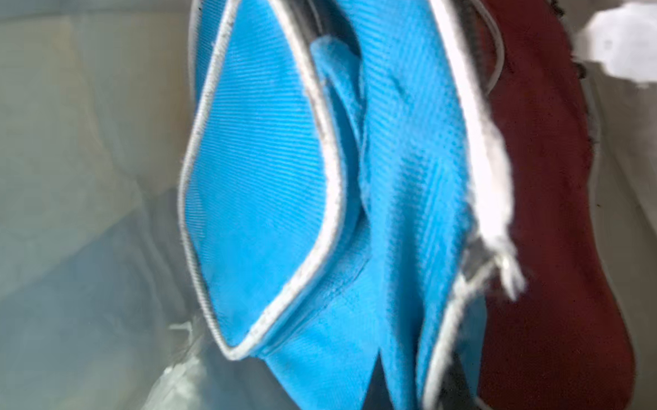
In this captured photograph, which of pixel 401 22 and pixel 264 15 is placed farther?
pixel 264 15

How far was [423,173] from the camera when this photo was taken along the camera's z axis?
0.225ft

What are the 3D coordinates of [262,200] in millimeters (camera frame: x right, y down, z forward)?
(-20, -2, 129)

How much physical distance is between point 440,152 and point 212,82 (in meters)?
0.104

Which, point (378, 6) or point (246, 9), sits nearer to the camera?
point (378, 6)

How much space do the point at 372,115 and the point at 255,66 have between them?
53 mm

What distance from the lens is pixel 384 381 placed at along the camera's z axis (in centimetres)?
8.6

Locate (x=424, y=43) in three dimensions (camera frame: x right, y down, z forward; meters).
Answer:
(0.018, -0.028, 0.064)

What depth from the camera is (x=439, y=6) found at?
2.41 inches

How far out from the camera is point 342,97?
0.270 ft

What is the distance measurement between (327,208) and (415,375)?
4.2cm

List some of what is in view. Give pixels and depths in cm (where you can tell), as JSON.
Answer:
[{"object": "maroon case", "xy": [548, 242]}, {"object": "blue paddle case", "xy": [315, 115], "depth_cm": 9.1}]

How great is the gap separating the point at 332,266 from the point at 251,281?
47mm

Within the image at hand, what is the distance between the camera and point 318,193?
0.103 metres

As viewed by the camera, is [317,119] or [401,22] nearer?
[401,22]

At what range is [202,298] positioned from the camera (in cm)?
18.5

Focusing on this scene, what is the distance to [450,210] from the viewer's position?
2.60 inches

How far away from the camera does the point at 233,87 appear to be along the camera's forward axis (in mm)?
130
